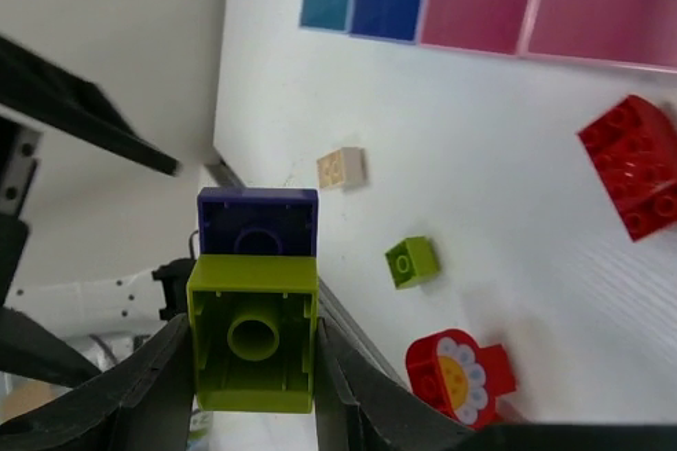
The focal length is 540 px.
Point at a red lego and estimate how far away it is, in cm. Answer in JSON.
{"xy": [651, 176], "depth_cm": 24.5}
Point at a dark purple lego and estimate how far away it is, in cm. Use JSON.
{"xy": [244, 222], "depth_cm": 14.5}
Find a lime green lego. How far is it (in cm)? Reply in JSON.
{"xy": [251, 301], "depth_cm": 13.5}
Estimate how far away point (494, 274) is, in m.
0.36
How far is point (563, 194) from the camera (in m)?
0.31
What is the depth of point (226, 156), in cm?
81.0
